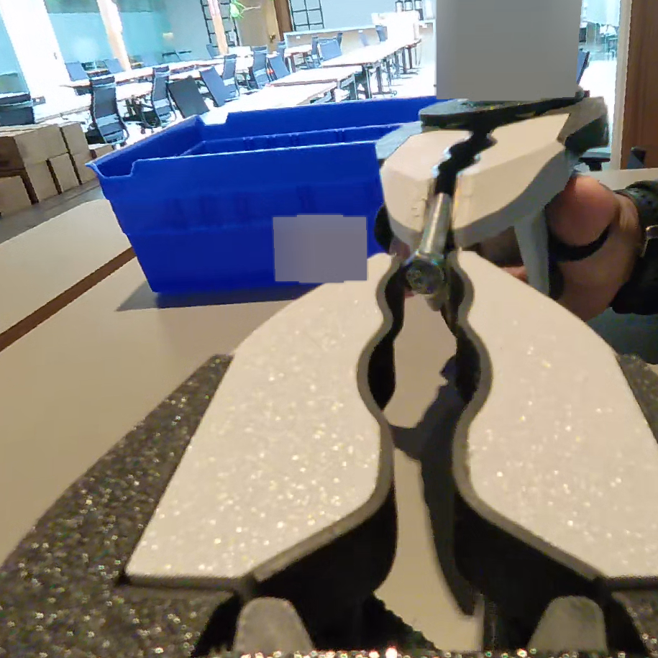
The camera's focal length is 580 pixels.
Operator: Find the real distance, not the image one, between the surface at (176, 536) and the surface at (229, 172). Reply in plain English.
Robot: Approximately 358 mm.
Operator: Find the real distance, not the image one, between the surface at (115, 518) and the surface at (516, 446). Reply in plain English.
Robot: Approximately 51 mm.
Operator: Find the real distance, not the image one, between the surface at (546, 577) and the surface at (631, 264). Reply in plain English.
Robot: Approximately 261 mm.
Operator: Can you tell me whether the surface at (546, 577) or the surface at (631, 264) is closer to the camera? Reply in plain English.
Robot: It's the surface at (546, 577).
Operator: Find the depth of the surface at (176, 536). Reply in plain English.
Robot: About 72 mm from the camera.
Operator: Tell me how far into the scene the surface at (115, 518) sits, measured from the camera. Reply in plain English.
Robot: Roughly 76 mm from the viewpoint.
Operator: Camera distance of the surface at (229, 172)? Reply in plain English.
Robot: It's 403 mm away.
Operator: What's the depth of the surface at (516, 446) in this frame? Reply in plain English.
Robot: Close to 77 mm.
